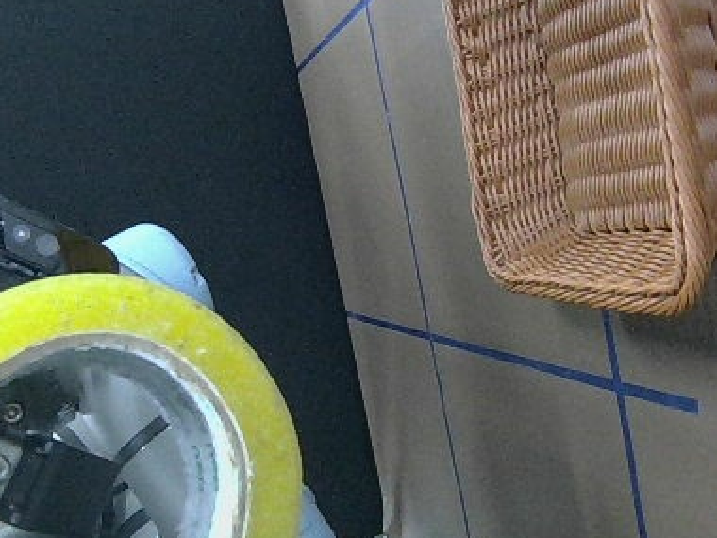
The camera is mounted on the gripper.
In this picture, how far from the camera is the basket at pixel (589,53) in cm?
57.8 cm

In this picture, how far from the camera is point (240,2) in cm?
139.3 cm

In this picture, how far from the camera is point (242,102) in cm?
139.9 cm

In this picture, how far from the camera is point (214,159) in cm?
139.4 cm

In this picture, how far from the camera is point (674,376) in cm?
58.5 cm

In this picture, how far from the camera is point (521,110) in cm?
63.8 cm

